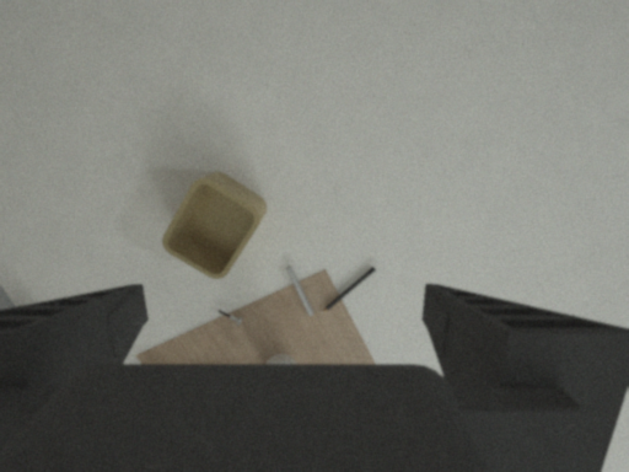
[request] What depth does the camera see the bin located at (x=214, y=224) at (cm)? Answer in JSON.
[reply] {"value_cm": 46.6}
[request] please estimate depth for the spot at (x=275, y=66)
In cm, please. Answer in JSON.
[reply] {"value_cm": 41.0}
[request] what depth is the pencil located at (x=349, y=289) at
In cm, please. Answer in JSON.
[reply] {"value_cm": 48.4}
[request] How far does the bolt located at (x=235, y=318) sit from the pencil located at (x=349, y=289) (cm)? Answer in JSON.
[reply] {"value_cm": 16.4}
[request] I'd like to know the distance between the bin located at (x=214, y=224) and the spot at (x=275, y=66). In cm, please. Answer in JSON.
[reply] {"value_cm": 20.5}
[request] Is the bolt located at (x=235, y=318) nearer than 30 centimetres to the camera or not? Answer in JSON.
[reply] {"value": false}
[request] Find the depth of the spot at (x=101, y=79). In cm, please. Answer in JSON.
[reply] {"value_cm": 41.9}
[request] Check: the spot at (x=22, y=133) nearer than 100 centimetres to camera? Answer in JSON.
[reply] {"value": true}
